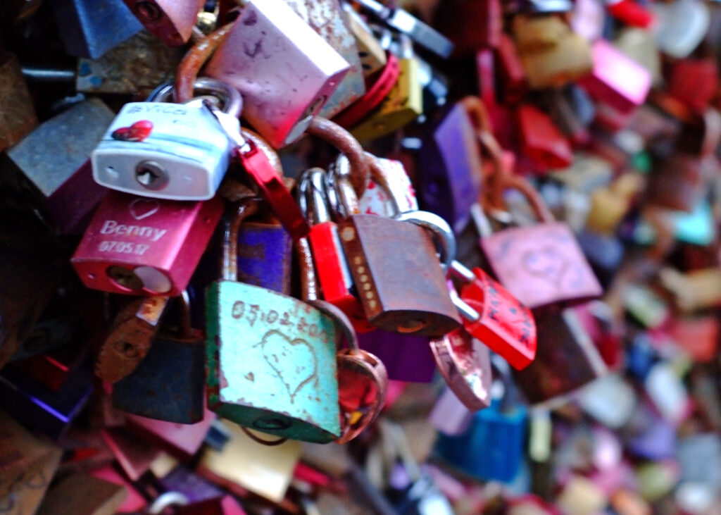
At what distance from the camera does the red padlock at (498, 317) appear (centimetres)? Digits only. 33.2
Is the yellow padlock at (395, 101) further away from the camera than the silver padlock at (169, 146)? Yep.
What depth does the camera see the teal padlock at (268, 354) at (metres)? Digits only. 0.280
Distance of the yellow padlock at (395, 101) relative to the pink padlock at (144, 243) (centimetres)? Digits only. 12.7
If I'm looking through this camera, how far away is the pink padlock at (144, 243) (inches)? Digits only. 10.8
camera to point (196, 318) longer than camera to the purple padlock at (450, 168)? Nope.
